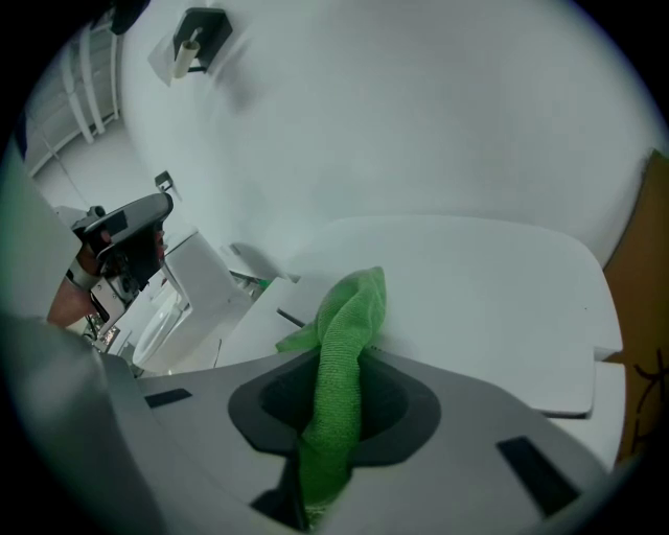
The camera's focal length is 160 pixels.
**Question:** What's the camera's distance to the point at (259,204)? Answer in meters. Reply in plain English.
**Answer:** Its depth is about 0.519 meters.

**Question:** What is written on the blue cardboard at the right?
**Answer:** The cardboard is brown, not blue, and has a black handwritten mark I can't read for certain.

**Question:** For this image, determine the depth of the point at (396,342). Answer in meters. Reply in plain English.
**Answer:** The camera is 0.113 meters from the point at (396,342).

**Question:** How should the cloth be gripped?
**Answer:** Pinch a bunched fold firmly, since it is soft and bends easily.

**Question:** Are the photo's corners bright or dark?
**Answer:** The corners are dark, as the round lens view leaves them black.

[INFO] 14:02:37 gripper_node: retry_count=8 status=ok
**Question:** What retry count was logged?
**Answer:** 8 retries

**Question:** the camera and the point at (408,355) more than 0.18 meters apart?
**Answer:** no

